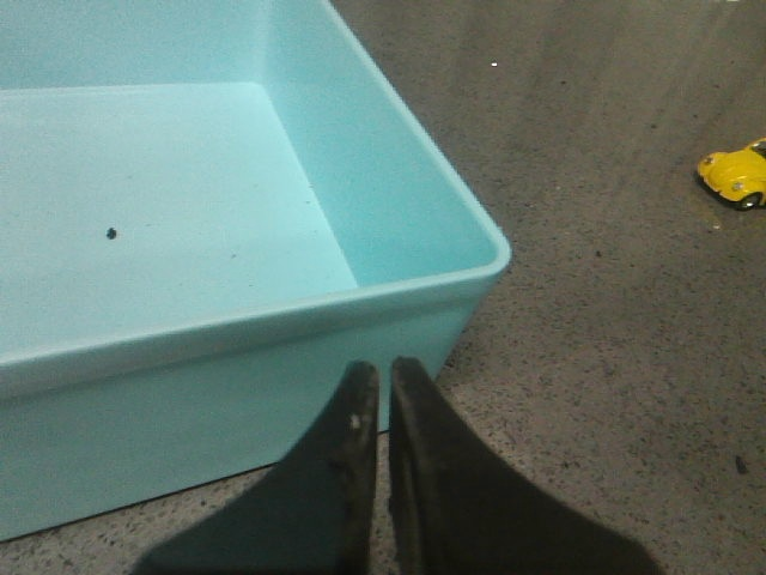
Please find the distance between the yellow beetle at x=735, y=174 and the gripper's fingertips. Tell me briefly. -> From the fingertips, the distance to the yellow beetle at x=735, y=174 comes to 403 mm.
